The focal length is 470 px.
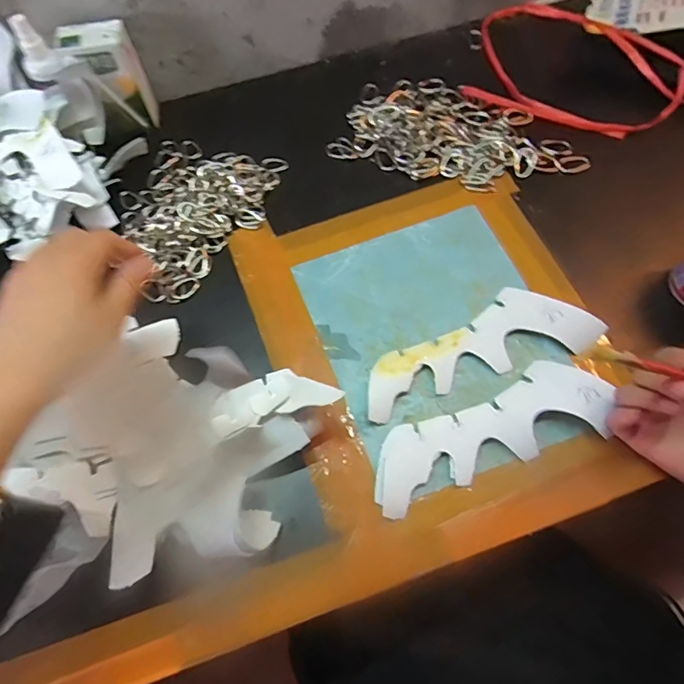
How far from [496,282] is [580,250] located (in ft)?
0.37

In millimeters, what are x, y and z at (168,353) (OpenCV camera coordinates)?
(-161, 11, 432)

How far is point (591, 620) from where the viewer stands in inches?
18.52

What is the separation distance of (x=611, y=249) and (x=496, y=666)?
0.45 metres

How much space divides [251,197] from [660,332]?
440 millimetres

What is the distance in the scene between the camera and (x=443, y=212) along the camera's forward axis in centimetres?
49.8

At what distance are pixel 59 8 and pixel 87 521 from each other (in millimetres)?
511

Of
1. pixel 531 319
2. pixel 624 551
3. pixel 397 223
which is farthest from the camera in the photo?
pixel 624 551

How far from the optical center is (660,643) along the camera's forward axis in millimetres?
446

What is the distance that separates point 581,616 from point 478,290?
34.8 cm

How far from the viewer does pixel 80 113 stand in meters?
0.52

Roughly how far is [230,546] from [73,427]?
17.1cm

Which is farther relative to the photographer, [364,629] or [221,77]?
[221,77]

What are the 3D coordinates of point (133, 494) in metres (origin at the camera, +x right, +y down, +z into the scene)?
(-0.170, 0.124, 0.378)

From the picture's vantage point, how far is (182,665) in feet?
1.11

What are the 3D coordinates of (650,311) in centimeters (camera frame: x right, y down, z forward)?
(30.6, -3.1, 46.2)

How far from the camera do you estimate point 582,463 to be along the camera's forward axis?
385mm

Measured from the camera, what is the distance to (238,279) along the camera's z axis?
475mm

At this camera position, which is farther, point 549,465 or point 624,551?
point 624,551

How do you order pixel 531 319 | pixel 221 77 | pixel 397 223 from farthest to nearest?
1. pixel 221 77
2. pixel 397 223
3. pixel 531 319

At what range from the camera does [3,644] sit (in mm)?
503

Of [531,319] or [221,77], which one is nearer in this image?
[531,319]

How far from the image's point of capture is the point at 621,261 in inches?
19.22
